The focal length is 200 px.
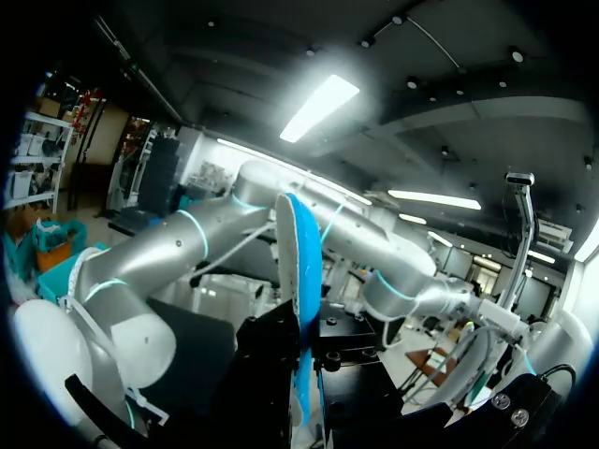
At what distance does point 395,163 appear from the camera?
4482mm

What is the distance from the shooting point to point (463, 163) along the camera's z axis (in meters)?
2.97

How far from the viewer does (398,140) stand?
3.03m

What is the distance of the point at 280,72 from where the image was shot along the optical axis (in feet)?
6.95

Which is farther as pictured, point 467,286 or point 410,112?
point 410,112

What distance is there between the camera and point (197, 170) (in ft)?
17.57

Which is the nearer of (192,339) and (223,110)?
(192,339)

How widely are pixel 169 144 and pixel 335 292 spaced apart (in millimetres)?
2332

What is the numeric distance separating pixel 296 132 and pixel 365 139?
1.42 meters

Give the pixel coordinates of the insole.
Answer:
(296,281)

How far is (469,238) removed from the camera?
19.110ft

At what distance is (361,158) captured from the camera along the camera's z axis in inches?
202.03

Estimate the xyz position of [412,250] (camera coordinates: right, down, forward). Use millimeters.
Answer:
(229, 40, 395)

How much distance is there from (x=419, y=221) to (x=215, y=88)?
7.62 metres

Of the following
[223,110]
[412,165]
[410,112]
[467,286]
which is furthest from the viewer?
[223,110]

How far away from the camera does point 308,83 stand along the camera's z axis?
92.79 inches

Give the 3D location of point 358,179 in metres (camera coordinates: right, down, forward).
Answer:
(1.748, -1.833, 6.550)

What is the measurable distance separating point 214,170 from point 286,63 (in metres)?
4.44
